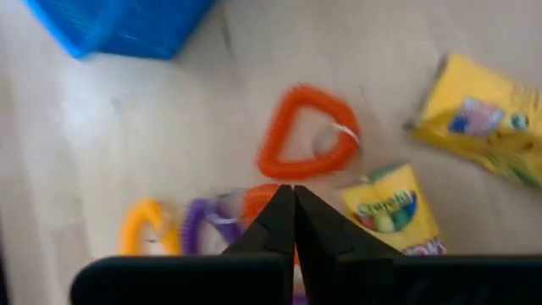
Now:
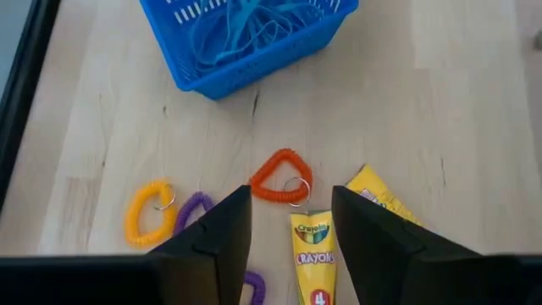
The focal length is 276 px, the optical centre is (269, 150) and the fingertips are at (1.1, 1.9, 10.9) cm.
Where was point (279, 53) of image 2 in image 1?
out of view
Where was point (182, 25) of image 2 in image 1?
out of view
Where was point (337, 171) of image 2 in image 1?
[395, 93]
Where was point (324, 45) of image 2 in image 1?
out of view
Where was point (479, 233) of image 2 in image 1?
out of view
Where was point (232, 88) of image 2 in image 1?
[183, 29]
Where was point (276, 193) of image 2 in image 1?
[304, 163]
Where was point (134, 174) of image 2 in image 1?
[114, 203]
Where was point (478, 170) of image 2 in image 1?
out of view
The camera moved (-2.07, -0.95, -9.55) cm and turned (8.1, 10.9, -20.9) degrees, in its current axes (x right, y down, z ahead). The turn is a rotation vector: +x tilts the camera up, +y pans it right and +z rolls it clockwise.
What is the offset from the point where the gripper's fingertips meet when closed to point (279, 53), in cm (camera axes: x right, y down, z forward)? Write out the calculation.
In image 1: out of view, so can't triangulate
Estimated depth: about 22.9 cm
Right of the camera = (x - centre x) * depth / focal length = (279 - 269) * 22.9 / 276 = 0.8 cm
Down from the camera = (y - centre y) * depth / focal length = (53 - 150) * 22.9 / 276 = -8.0 cm
From the fingertips = (right, down, depth) - fingertips = (0.8, -8.0, 22.9) - (1.1, 1.9, 10.9) = (-0.3, -9.9, 12.0) cm
Between the fingers? no
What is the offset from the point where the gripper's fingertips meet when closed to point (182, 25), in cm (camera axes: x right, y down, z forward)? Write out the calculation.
In image 1: out of view, so can't triangulate
Estimated depth: about 27.0 cm
Right of the camera = (x - centre x) * depth / focal length = (182 - 269) * 27.0 / 276 = -8.5 cm
Down from the camera = (y - centre y) * depth / focal length = (25 - 150) * 27.0 / 276 = -12.2 cm
From the fingertips = (right, down, depth) - fingertips = (-8.5, -12.2, 27.0) - (1.1, 1.9, 10.9) = (-9.6, -14.1, 16.1) cm
Between the fingers? no
